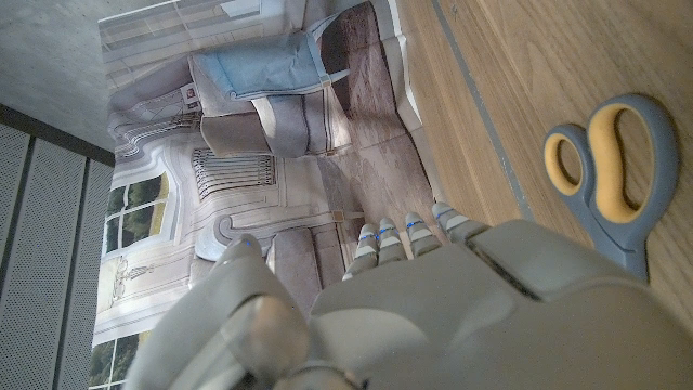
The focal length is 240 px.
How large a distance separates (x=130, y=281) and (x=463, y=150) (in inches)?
28.57

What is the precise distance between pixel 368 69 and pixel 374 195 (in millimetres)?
296

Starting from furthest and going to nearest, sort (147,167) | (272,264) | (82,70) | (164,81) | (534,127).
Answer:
(82,70)
(164,81)
(147,167)
(272,264)
(534,127)

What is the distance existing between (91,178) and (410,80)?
61.76 inches

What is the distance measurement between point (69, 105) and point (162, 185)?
89.2 cm

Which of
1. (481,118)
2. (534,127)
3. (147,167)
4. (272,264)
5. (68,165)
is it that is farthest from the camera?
(68,165)

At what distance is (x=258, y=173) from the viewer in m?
0.556

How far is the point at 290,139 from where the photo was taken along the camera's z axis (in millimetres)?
644

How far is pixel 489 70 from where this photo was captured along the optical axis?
26.7 centimetres

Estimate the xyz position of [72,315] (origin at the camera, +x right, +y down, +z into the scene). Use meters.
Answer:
(-1.170, 0.424, 1.020)

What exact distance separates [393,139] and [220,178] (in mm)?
420

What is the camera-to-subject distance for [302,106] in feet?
2.094

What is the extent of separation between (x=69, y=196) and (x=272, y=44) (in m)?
1.248

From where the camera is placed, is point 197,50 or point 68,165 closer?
point 197,50

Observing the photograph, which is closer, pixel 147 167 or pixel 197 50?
pixel 147 167

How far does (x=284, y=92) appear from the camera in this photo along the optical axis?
64.0 centimetres

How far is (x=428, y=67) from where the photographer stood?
46.7 cm

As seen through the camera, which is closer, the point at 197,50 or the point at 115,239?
the point at 115,239

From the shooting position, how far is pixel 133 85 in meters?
0.732

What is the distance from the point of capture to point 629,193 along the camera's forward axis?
149 mm

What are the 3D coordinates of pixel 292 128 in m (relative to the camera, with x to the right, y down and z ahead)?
(-0.147, -0.195, 0.647)

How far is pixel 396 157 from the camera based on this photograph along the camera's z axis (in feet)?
1.920

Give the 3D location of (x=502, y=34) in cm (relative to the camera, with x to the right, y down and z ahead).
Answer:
(15.1, -15.4, 23.3)
